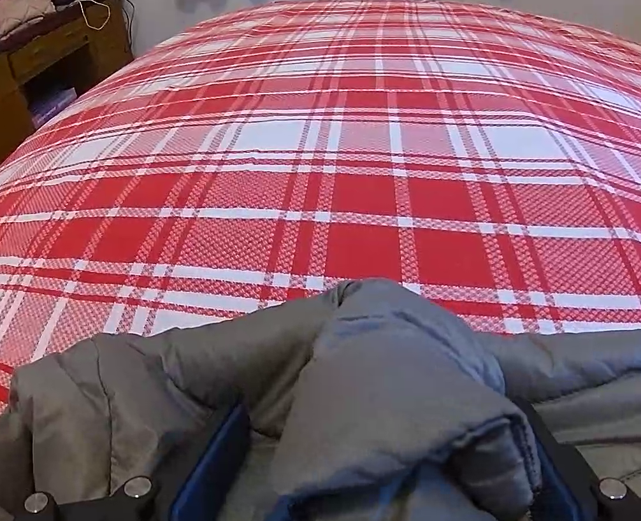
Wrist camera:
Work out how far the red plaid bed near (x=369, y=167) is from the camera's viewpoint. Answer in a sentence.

It's roughly 8.8 inches from the lens.

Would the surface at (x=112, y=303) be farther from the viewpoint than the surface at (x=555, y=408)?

Yes.

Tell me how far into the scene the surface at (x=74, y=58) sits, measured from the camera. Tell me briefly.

Roughly 54.7 inches from the viewpoint.

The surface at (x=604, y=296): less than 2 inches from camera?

No.

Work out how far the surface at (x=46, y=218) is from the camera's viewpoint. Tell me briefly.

Maybe 9.3 inches.

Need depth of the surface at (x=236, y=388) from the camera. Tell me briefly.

Somewhere near 4.5 inches.

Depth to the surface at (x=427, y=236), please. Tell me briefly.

Close to 7.0 inches.

